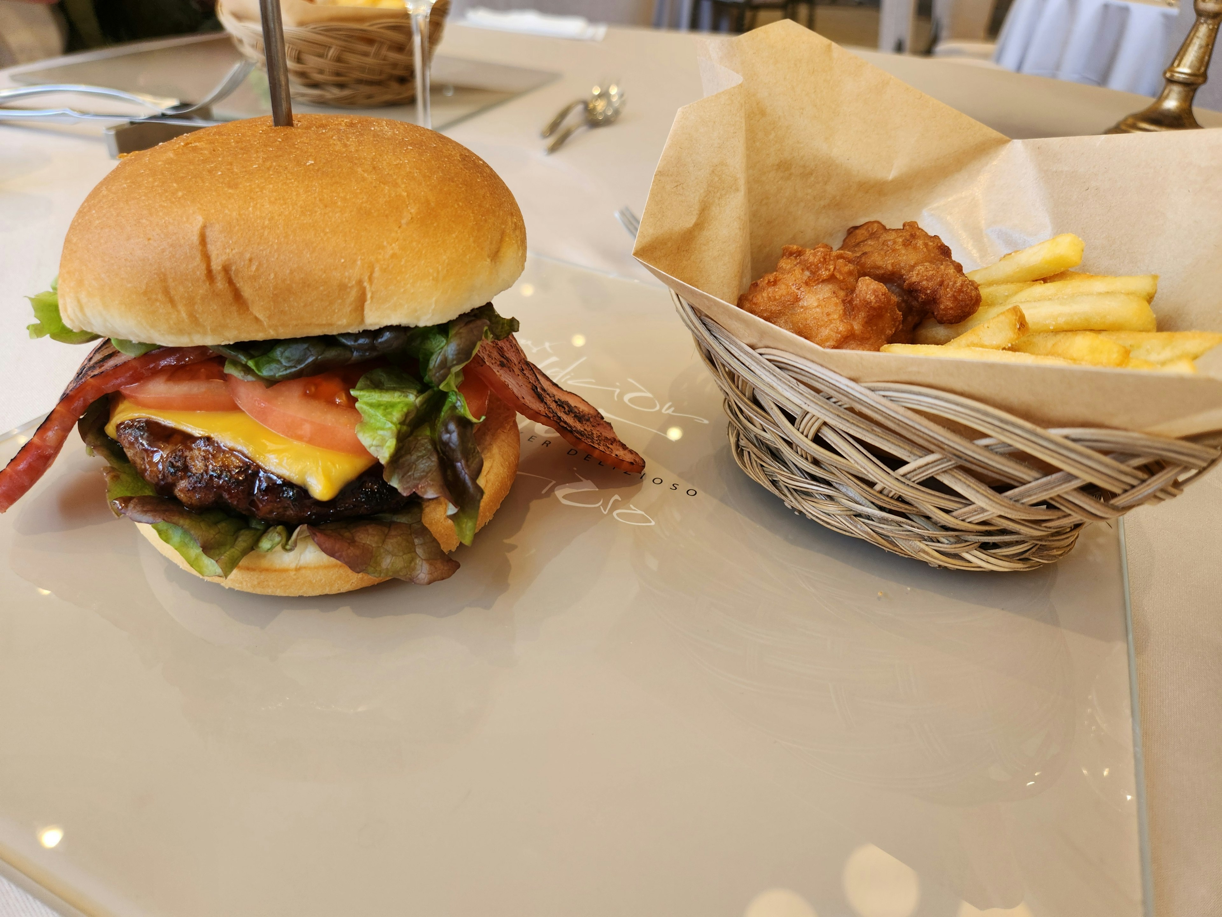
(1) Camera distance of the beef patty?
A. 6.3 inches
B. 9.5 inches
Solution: B
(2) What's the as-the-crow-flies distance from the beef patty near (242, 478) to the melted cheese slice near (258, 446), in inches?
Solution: 0.3 inches
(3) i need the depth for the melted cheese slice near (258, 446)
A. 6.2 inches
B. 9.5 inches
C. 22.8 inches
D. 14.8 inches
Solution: B
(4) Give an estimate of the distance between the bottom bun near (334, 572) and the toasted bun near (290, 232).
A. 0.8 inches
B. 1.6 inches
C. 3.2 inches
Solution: C
